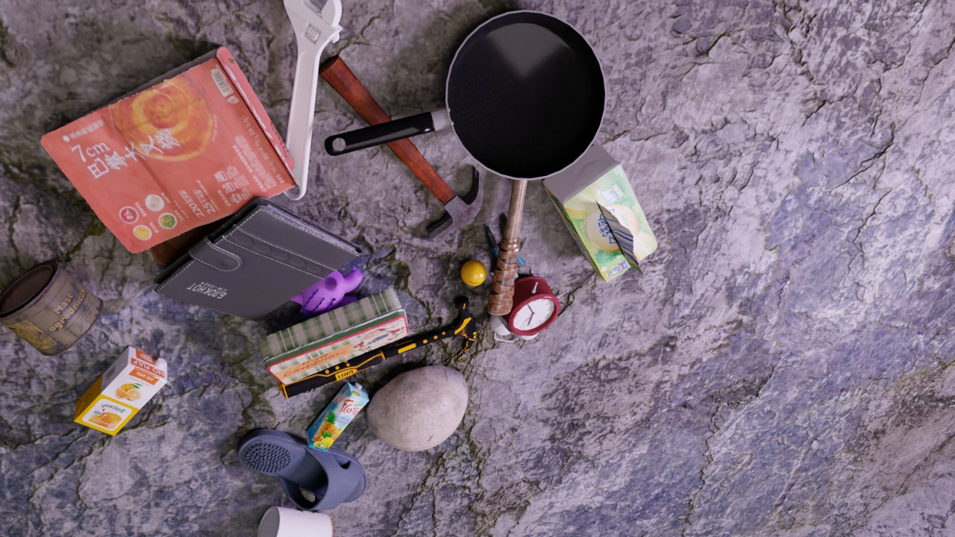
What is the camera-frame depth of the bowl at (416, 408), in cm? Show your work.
Opposite edges: (366, 408), (466, 408)
Physical size across the line of sight ~ 16.6 cm
Size in the image = 466 - 366 = 100 px
Focal length ~ 680 px
Distance from the camera = focal length * physical size / size in the image = 680 * 16.6 / 100 = 112.9 cm
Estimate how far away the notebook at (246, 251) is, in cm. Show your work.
Opposite edges: (155, 290), (360, 251)
Physical size across the line of sight ~ 26.3 cm
Size in the image = sqrt((360 - 155)**2 + (290 - 251)**2) = 209 px
Distance from the camera = focal length * physical size / size in the image = 680 * 26.3 / 209 = 85.6 cm
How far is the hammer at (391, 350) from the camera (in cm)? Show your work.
Opposite edges: (284, 396), (469, 304)
Physical size across the line of sight ~ 32.5 cm
Size in the image = sqrt((469 - 284)**2 + (396 - 304)**2) = 207 px
Distance from the camera = focal length * physical size / size in the image = 680 * 32.5 / 207 = 106.8 cm
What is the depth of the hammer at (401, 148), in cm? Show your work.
Opposite edges: (336, 55), (454, 230)
Physical size across the line of sight ~ 27.5 cm
Size in the image = sqrt((454 - 336)**2 + (230 - 55)**2) = 211 px
Distance from the camera = focal length * physical size / size in the image = 680 * 27.5 / 211 = 88.6 cm
